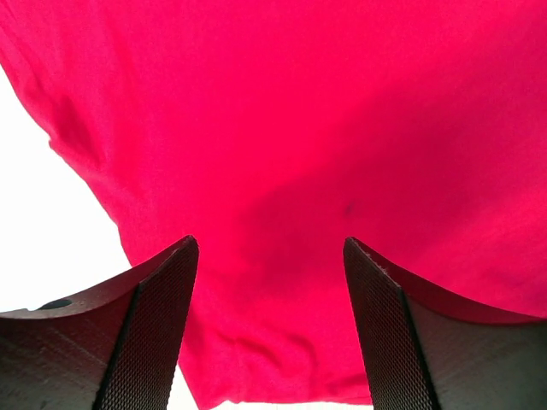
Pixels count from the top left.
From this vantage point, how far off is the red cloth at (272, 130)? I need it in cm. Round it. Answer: ~19 centimetres
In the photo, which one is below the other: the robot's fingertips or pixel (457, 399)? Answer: pixel (457, 399)
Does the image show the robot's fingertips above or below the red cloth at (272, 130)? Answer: below
